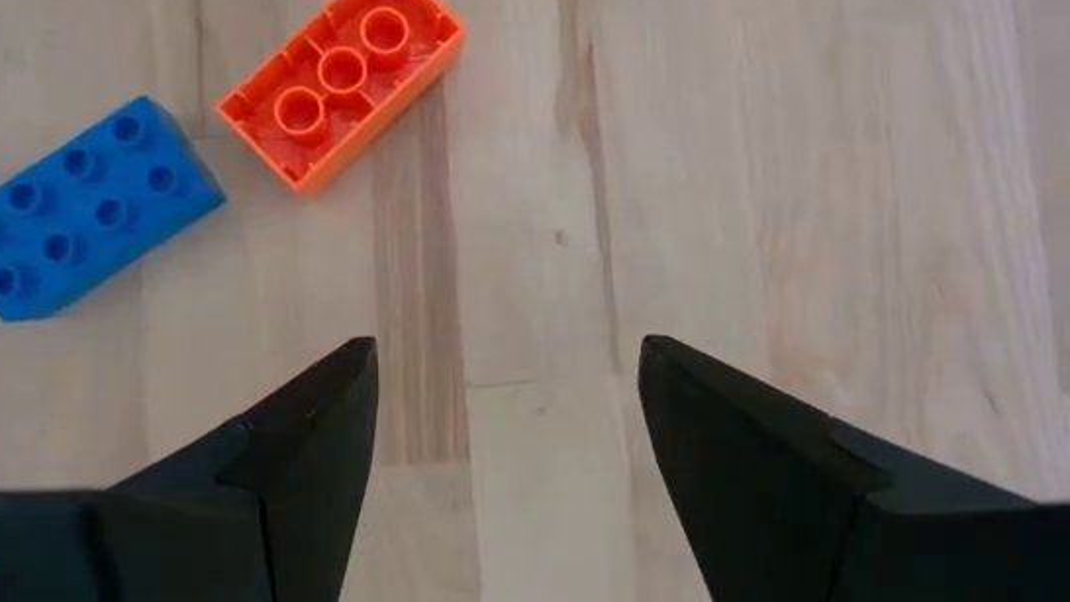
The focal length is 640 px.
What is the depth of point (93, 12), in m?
0.191
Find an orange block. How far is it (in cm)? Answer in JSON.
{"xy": [318, 100], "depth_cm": 17.1}
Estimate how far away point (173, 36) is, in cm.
19.1
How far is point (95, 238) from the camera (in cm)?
16.7
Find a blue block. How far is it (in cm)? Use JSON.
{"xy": [114, 193], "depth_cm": 16.7}
